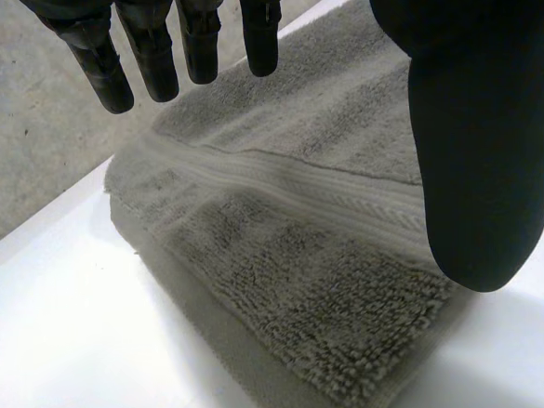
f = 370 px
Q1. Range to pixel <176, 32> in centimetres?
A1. Its depth is about 63.0cm.

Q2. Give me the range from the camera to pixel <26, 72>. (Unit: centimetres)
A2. Somewhere near 52.3cm.

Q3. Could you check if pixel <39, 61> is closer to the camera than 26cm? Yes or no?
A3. No

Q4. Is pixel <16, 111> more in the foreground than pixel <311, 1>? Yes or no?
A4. Yes

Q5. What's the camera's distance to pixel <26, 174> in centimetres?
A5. 54.5cm or so.

